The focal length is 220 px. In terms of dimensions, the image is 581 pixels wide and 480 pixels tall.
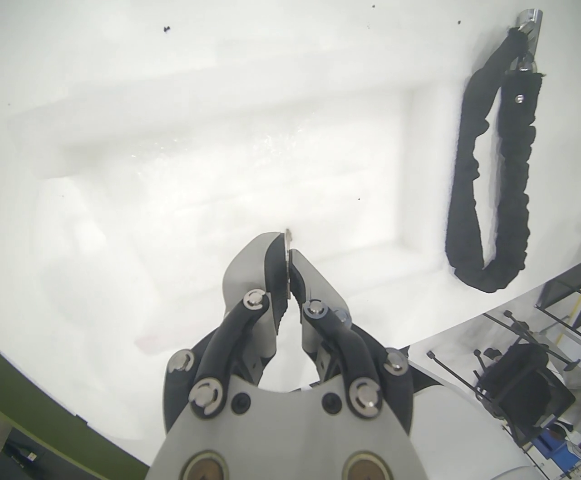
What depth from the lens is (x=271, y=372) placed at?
0.265 m

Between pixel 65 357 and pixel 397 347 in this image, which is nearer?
pixel 65 357

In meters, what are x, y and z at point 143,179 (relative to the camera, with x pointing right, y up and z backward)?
(-0.097, 0.046, -0.146)

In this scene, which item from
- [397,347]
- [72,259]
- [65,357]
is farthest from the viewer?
[397,347]

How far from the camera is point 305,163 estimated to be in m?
0.162

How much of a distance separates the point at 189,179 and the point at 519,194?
311mm

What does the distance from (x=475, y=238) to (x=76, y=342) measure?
0.410 metres

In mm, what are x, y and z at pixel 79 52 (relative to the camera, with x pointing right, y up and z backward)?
(-123, 116, -115)

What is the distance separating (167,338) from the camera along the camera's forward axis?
0.665 ft

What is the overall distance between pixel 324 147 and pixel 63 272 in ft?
0.735

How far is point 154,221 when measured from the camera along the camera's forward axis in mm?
159

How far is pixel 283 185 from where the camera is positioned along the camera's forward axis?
0.165m

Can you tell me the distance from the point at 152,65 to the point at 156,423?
14.71 inches

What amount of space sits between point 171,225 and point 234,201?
51 millimetres

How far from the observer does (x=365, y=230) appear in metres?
0.195

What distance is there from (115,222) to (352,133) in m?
0.186

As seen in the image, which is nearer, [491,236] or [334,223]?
[334,223]

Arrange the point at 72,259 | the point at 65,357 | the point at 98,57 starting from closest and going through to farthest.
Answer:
the point at 98,57 → the point at 72,259 → the point at 65,357

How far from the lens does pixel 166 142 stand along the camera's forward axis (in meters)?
0.141

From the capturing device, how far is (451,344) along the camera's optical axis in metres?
1.693

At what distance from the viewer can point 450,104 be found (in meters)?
0.172

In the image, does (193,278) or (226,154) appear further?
(193,278)

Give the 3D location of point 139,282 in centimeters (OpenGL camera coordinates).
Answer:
(-11.9, -2.9, -17.5)
